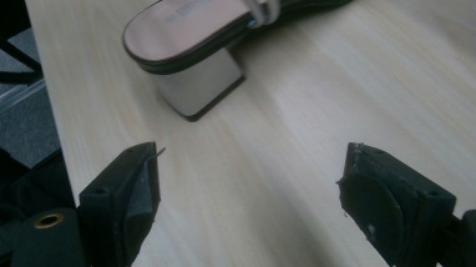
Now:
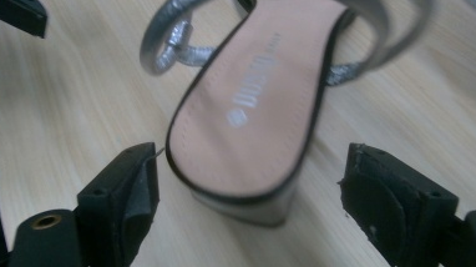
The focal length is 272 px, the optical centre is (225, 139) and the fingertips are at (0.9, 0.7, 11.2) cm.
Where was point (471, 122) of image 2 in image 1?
[471, 76]
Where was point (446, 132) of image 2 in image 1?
[447, 85]
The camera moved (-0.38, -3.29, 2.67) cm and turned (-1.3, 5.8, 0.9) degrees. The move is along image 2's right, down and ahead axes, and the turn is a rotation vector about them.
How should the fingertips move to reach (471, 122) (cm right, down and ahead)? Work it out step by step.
Same point in image 1: (471, 76)
Lens distortion: small
Corrected for the turn = (471, 76) rotated by (1.3, -5.8, -0.9) degrees = (425, 71)
Shift in y = 71 - 122 = -51 px
Pixels from centre = 71 - 139 = -68 px
Depth = (focal length · move down - pixels from centre · move ahead) / shift = (272 · (-3.29) - (-68) · 2.67) / (-51) = (-894.88 - (-181.56)) / (-51) = -713.32 / (-51) = 14.0 cm
Right of the camera = (x - centre x) · depth / focal length = (471 - 225) · 14.0 / 272 = 12.7 cm
Down from the camera = (y - centre y) · depth / focal length = (122 - 139) · 14.0 / 272 = -0.9 cm
Offset = (right, down, depth) - fingertips = (12.7, -0.9, 14.0) - (0.9, 0.7, 11.2) = (11.8, -1.6, 2.8) cm
Is that point where the fingertips would close? no
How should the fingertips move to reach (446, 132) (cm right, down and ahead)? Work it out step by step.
Same point in image 1: (447, 85)
Lens distortion: small
Corrected for the turn = (447, 85) rotated by (1.3, -5.8, -0.9) degrees = (405, 80)
Shift in y = 80 - 132 = -52 px
Pixels from centre = 80 - 139 = -59 px
Depth = (focal length · move down - pixels from centre · move ahead) / shift = (272 · (-3.29) - (-59) · 2.67) / (-52) = (-894.88 - (-157.53)) / (-52) = -737.35 / (-52) = 14.2 cm
Right of the camera ≈ 11.7 cm
Down from the camera ≈ -0.3 cm
Offset = (right, down, depth) - fingertips = (11.7, -0.3, 14.2) - (0.9, 0.7, 11.2) = (10.8, -1.0, 3.0) cm
Is that point where the fingertips would close? no
